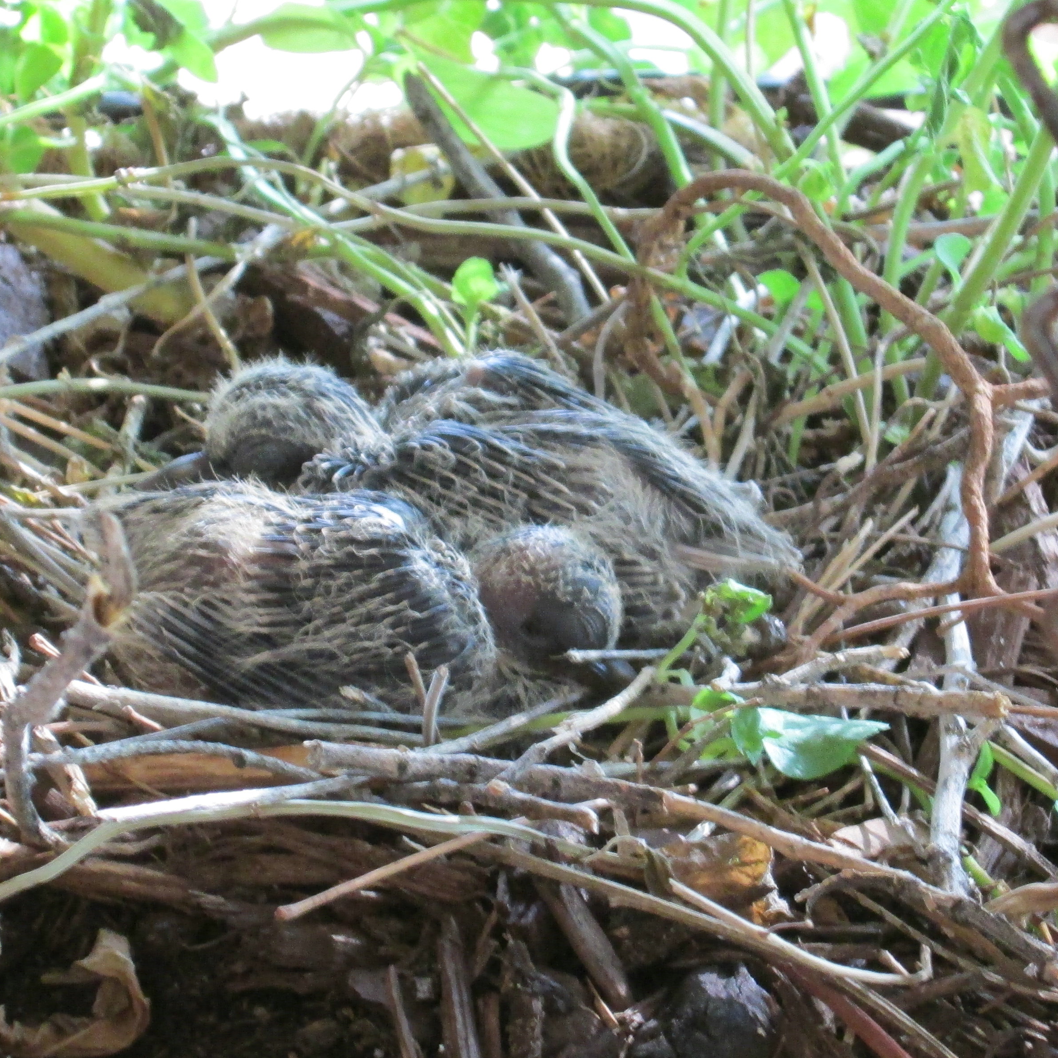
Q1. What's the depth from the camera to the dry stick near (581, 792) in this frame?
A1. Its depth is about 25.7 cm.

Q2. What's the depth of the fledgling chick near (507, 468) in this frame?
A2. Its depth is about 32.0 cm.

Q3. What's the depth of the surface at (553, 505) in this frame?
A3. Its depth is about 32.2 cm.

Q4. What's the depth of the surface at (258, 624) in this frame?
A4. Its depth is about 28.5 cm.

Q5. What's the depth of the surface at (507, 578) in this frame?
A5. Its depth is about 29.6 cm.

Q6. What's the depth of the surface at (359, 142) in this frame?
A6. Its depth is about 47.8 cm.

